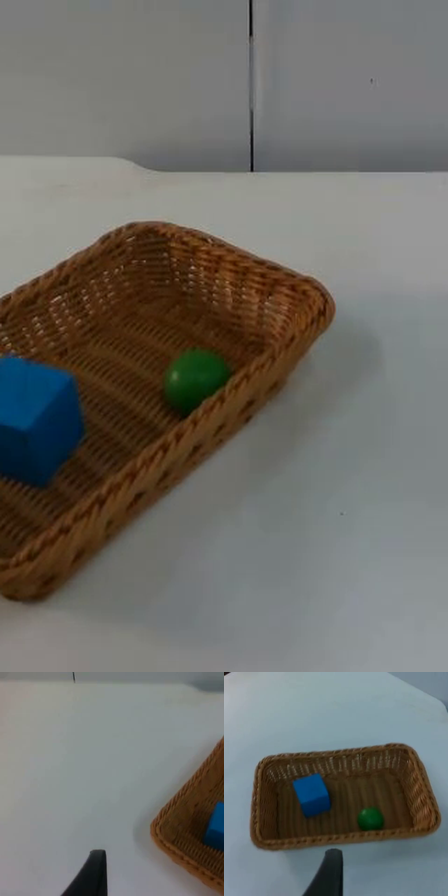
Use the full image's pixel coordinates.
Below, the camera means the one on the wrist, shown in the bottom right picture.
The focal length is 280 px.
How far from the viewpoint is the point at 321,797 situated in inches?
18.54

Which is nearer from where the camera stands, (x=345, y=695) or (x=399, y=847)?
(x=399, y=847)

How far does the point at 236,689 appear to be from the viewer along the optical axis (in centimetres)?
74.8

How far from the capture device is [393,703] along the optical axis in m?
0.690

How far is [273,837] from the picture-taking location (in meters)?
0.478

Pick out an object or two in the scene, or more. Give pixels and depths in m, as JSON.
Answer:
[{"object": "green ball", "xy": [370, 819], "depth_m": 0.460}, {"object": "blue cube", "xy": [311, 794], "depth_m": 0.474}]

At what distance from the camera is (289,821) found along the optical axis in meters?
0.510

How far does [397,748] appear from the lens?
1.745ft

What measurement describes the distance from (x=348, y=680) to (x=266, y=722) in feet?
0.788

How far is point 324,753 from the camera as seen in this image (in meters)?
0.531

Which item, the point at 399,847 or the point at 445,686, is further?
the point at 445,686

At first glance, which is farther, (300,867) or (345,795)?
(345,795)

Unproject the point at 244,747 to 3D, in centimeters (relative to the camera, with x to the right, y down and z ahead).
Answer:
(-20.2, -8.1, 63.2)

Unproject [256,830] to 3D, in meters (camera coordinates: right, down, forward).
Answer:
(-0.124, 0.073, 0.441)

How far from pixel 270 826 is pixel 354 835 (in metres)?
0.148

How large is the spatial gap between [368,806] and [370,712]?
265 millimetres

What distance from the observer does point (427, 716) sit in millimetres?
659

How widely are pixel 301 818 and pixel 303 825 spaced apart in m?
0.016
